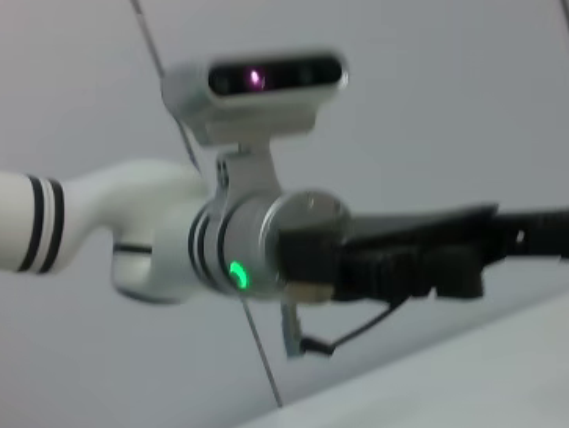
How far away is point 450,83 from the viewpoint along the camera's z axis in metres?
0.934

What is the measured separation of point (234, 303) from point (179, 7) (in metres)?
0.277

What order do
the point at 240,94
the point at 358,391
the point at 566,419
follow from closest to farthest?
1. the point at 240,94
2. the point at 566,419
3. the point at 358,391

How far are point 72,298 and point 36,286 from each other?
33 mm

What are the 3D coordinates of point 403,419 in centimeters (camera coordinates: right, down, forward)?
(9.6, 16.7, 75.9)

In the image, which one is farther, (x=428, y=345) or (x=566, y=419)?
(x=428, y=345)

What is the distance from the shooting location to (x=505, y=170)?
95.0 cm

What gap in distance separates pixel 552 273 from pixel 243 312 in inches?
12.72

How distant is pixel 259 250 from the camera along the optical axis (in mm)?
472

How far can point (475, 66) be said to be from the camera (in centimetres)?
93.7

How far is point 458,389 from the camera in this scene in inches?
31.01

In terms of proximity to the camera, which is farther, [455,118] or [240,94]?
[455,118]

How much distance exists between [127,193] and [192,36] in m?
0.344

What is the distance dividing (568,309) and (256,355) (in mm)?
305

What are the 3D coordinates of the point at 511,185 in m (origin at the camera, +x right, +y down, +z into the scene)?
(0.230, -0.029, 0.952)

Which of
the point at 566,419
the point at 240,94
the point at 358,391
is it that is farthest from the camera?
the point at 358,391

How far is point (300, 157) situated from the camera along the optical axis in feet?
3.003

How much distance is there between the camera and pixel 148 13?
88.2cm

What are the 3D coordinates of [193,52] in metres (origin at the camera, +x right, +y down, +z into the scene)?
(-0.083, -0.149, 0.892)

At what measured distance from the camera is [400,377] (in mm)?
872

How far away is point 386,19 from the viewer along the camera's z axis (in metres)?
0.919

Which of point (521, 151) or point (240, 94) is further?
point (521, 151)

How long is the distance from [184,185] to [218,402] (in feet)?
1.208
